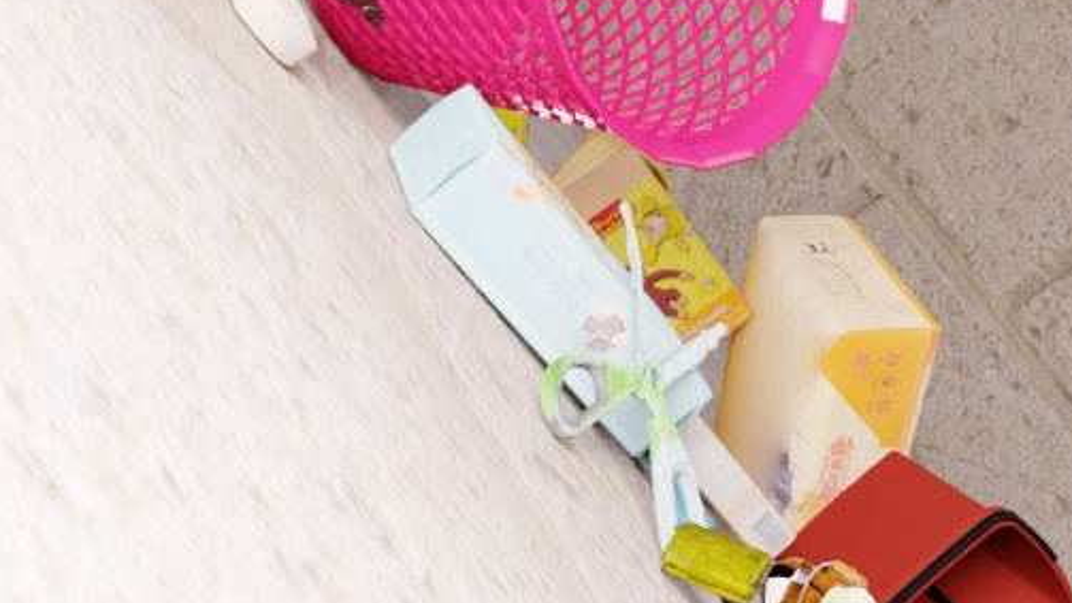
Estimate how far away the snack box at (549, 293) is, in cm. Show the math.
Edges: (420, 115), (680, 422)
Physical size ~ 18.4 cm
Size in the image = sqrt((680 - 420)**2 + (422 - 115)**2) = 402 px
Focal length ~ 1960 px
Depth = focal length * physical size / size in the image = 1960 * 18.4 / 402 = 89.7 cm
